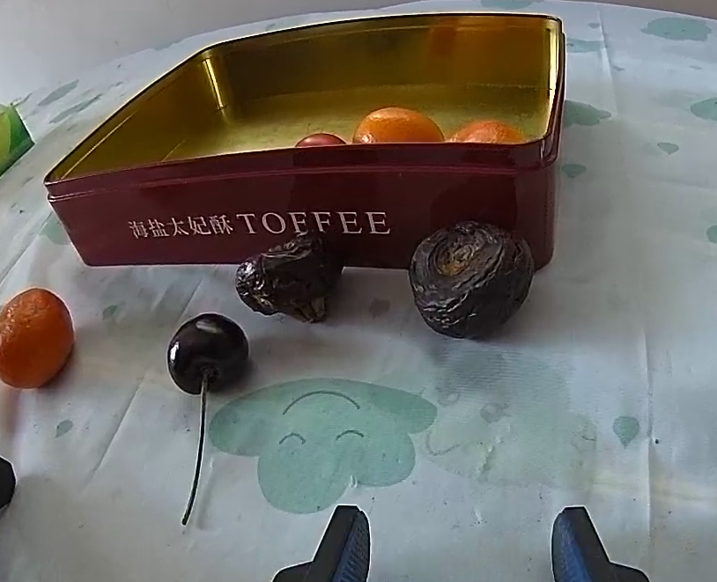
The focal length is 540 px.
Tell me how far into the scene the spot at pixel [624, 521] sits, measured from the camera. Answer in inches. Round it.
4 inches
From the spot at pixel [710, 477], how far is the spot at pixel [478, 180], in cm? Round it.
11 centimeters
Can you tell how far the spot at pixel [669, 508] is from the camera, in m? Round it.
0.11 meters
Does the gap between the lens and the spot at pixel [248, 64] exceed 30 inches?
no
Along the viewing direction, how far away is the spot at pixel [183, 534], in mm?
140 millimeters
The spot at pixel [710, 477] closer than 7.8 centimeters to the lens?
no
